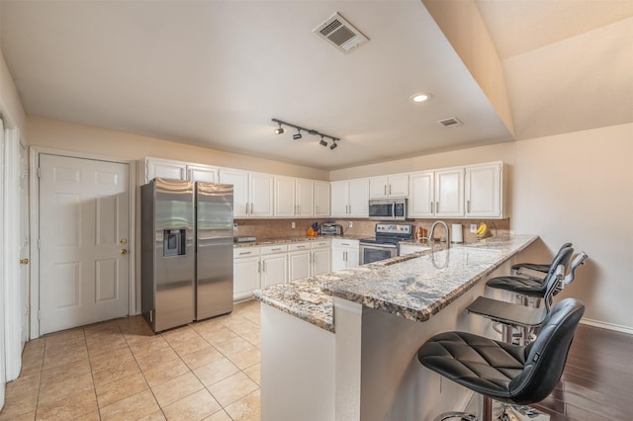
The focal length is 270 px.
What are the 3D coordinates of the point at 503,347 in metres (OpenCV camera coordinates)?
(0.89, 0.65, 1.26)

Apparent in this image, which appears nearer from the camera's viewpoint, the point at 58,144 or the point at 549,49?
the point at 549,49

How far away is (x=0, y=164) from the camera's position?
6.39ft

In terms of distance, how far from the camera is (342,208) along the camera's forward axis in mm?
5574

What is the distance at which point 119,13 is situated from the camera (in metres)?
1.45

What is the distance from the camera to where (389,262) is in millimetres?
1578

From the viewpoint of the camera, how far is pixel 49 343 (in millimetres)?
2777

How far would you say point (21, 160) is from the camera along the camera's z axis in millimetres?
2656

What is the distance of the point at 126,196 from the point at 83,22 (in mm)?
2482

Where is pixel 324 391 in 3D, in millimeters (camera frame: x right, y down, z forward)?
(36, 768, 1128)

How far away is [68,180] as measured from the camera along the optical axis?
123 inches

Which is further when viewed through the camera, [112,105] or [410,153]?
[410,153]

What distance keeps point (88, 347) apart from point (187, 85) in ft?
9.08

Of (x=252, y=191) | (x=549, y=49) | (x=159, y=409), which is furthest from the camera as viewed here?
(x=252, y=191)

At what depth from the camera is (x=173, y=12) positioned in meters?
1.44

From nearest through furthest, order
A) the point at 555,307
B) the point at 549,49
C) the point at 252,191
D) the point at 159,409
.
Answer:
the point at 555,307 → the point at 159,409 → the point at 549,49 → the point at 252,191

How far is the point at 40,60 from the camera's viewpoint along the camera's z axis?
189 centimetres

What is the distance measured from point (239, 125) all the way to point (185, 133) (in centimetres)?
88

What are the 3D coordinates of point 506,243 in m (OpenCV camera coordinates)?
(1.96, 0.34, 2.74)

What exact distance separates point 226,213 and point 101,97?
1782mm

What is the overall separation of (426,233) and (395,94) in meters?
2.88

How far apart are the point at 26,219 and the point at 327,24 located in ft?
11.8

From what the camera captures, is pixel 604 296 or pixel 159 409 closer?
pixel 159 409
